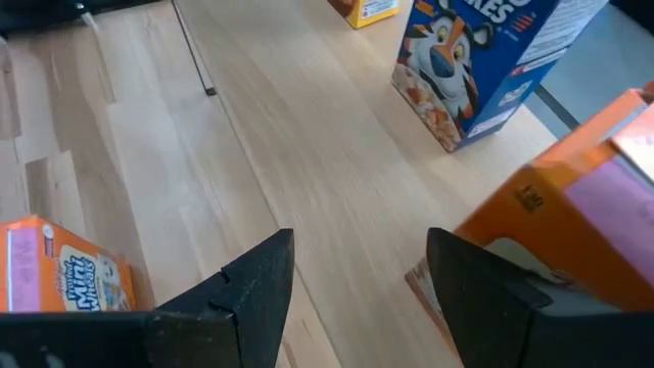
Input: between the point at (464, 205) and the point at (556, 295) which is further from camera
Output: the point at (464, 205)
Input: Which has the lower depth value, the point at (607, 181) or the point at (464, 123)?
Output: the point at (607, 181)
Input: What depth would a depth sensor at the camera report for the point at (576, 219)?
Output: 6.5 centimeters
Input: Give me the range from the camera to the point at (556, 226).
Output: 7.0 centimeters
Input: In this picture, how far from the camera is the point at (505, 187)?
Output: 8.0 centimeters
